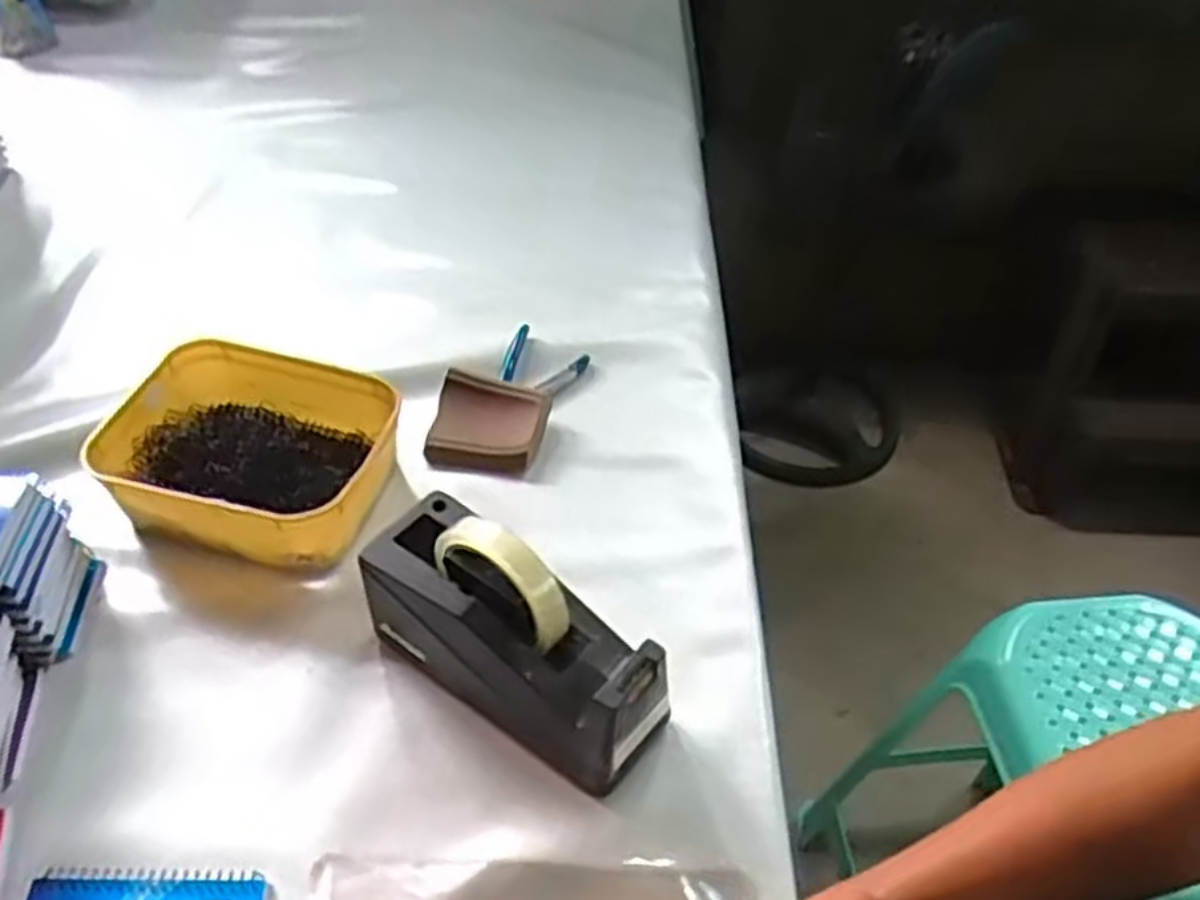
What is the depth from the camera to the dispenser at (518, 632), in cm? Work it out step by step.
Opposite edges: (375, 536), (650, 740)
Physical size across the line of sight ≈ 21.3 cm
Size in pixels = sqrt((650 - 375)^2 + (740 - 536)^2) = 342 px
Focal length ≈ 920 px
Depth = focal length * physical size / size in pixels = 920 * 21.3 / 342 = 57.3 cm
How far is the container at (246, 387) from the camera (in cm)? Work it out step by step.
Opposite edges: (100, 425), (382, 494)
Physical size across the line of sight ≈ 21.9 cm
Size in pixels = sqrt((382 - 100)^2 + (494 - 425)^2) = 290 px
Depth = focal length * physical size / size in pixels = 920 * 21.9 / 290 = 69.5 cm
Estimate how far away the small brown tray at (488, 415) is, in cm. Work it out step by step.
Opposite edges: (436, 412), (542, 440)
Physical size across the line of sight ≈ 9.0 cm
Size in pixels = sqrt((542 - 436)^2 + (440 - 412)^2) = 110 px
Depth = focal length * physical size / size in pixels = 920 * 9.0 / 110 = 75.3 cm
